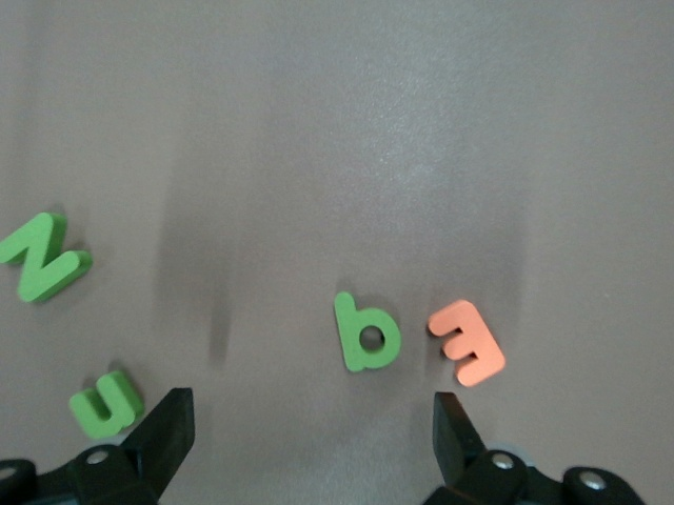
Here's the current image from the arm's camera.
closer to fingertips, the orange letter at (459,316) vs the small green letter at (352,321): small green letter
